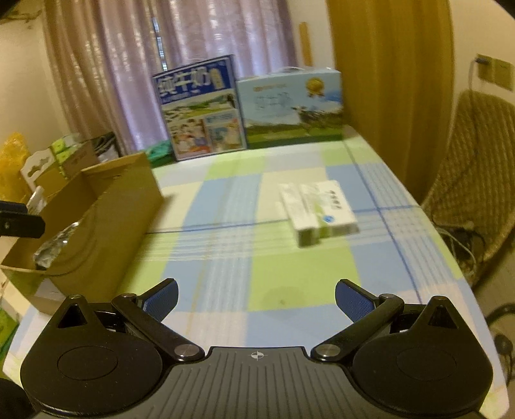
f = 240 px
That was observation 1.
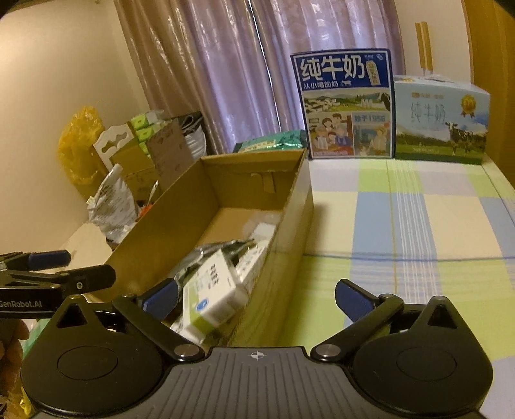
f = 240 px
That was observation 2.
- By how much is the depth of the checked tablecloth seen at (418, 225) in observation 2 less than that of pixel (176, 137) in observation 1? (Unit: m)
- 0.29 meters
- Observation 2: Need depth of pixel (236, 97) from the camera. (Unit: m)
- around 1.46 meters
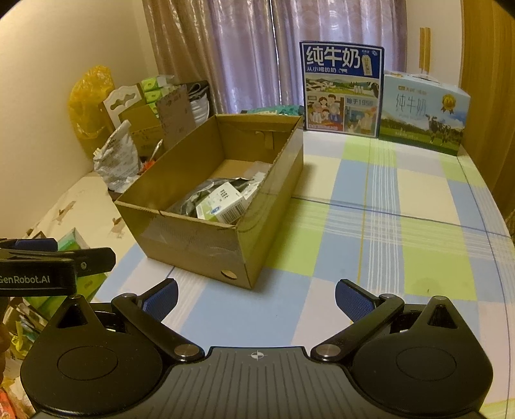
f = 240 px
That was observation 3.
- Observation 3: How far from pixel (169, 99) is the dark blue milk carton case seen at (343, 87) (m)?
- around 0.97 meters
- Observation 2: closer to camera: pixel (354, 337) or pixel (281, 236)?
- pixel (354, 337)
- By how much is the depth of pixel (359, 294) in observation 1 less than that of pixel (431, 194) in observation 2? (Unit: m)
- 0.29 meters
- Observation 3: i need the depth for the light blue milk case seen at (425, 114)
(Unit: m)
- around 0.50 meters
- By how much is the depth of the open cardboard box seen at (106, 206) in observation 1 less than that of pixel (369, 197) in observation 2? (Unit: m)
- 0.11 meters
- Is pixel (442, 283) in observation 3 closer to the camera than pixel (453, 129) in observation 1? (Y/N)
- Y
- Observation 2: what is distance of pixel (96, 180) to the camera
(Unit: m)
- around 1.20 meters
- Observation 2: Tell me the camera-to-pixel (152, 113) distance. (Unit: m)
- around 1.22 meters
